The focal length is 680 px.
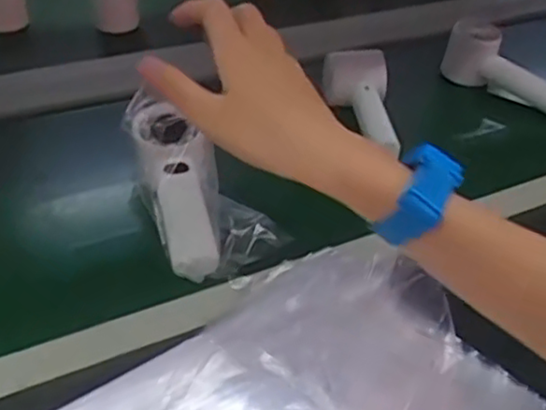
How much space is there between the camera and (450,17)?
2.926ft

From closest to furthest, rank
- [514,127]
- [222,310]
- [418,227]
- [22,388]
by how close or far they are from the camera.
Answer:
[418,227] → [22,388] → [222,310] → [514,127]

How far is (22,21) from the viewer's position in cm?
79.5

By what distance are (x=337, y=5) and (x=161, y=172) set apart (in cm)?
48.5

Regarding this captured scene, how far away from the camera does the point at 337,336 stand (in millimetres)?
424

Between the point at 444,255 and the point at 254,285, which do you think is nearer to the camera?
the point at 444,255

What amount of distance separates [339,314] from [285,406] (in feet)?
0.29

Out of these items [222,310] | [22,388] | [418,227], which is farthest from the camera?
[222,310]

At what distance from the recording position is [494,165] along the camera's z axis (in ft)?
2.55

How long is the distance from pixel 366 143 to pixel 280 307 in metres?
0.14

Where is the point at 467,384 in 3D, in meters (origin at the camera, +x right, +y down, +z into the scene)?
(0.122, 0.112, 0.419)

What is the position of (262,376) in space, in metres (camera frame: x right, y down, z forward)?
(-0.006, 0.098, 0.388)

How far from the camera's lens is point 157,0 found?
3.007 feet

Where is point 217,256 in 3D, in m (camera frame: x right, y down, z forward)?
(-0.040, 0.036, 0.485)

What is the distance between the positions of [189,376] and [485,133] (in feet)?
1.59

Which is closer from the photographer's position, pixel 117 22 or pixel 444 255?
pixel 444 255

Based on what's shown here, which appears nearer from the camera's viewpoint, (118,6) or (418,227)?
(418,227)

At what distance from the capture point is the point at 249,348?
0.41 m

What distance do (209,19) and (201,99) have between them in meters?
0.05

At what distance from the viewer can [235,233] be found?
19.87 inches

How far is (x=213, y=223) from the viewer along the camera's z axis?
1.669ft

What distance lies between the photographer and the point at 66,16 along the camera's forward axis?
2.613 ft

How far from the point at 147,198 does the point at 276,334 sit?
16.4cm
